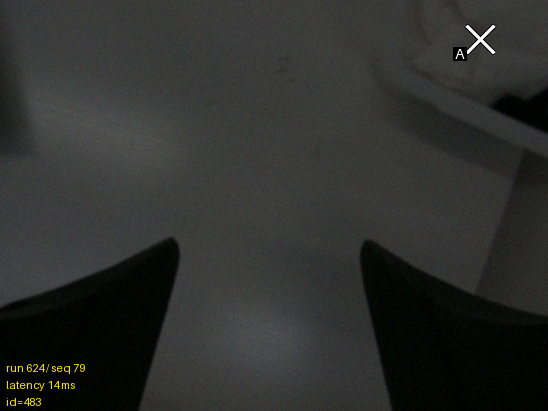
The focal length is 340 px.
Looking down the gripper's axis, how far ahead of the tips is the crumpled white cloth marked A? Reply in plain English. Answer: Roughly 19.8 centimetres ahead of the tips.
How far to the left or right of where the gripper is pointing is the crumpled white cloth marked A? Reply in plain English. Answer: Around 16.7 centimetres to the right.
